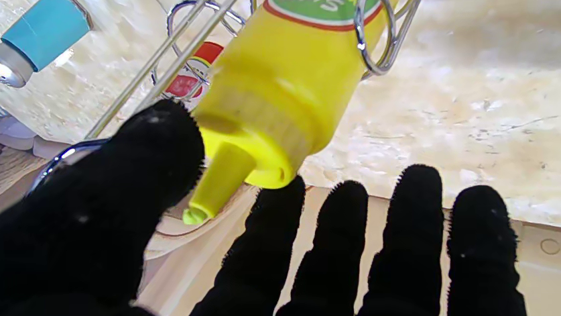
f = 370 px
Tell me the distance from the viewpoint to the mustard bottle seen at (x=283, y=82). A rough figure will do. Reply in plain English.

Looking through the camera, the mustard bottle seen at (x=283, y=82) is about 109mm away.

Tell me the distance from the viewpoint to the surface at (x=492, y=117). A rough figure will do. Reply in plain English.

Looking through the camera, the surface at (x=492, y=117) is about 231mm away.

Tell me the distance from the viewpoint to the surface at (x=551, y=31). A rough figure will do. Reply in plain English.

Looking through the camera, the surface at (x=551, y=31) is about 177mm away.

Tell me the distance from the viewpoint to the surface at (x=251, y=112). A rough figure will do. Reply in plain English.

Looking through the camera, the surface at (x=251, y=112) is about 106mm away.

Tell me the distance from the viewpoint to the surface at (x=533, y=167). A rough figure will do. Reply in plain English.

Looking through the camera, the surface at (x=533, y=167) is about 249mm away.

Tell me the distance from the viewpoint to the surface at (x=153, y=29). A rough figure will do. Reply in plain English.

Looking through the camera, the surface at (x=153, y=29) is about 310mm away.

distance camera the surface at (x=39, y=82)
A rough figure will do. Reply in plain English.

The camera depth at the surface at (x=39, y=82) is 524mm.

